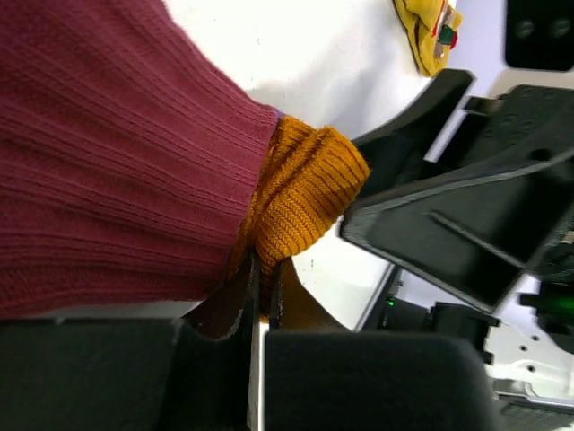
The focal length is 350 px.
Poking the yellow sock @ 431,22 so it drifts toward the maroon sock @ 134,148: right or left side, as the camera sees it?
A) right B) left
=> A) right
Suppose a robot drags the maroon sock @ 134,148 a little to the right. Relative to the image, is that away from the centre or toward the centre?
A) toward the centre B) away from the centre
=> A) toward the centre
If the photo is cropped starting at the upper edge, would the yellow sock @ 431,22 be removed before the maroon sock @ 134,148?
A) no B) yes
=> B) yes
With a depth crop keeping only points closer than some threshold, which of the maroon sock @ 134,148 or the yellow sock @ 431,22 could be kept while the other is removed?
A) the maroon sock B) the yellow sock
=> A) the maroon sock
